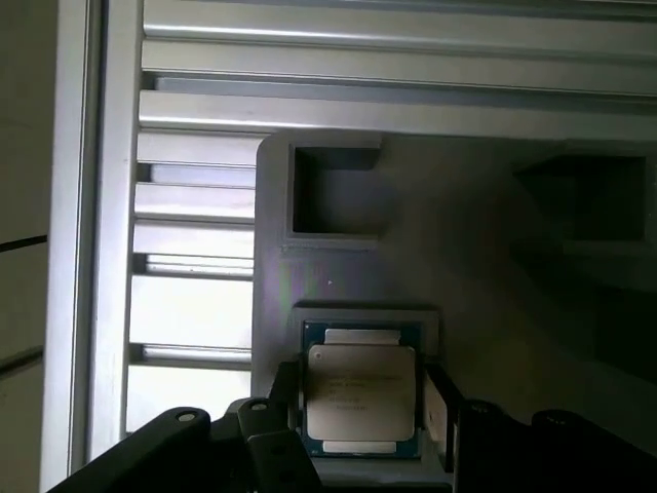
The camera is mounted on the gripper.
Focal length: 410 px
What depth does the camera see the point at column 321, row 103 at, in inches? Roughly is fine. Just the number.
7
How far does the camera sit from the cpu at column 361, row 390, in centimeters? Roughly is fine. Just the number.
16
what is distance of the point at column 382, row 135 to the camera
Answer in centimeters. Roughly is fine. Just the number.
17
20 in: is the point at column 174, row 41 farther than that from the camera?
No.
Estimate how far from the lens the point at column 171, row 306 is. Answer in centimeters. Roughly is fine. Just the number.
18
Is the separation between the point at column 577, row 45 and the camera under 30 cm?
Yes.
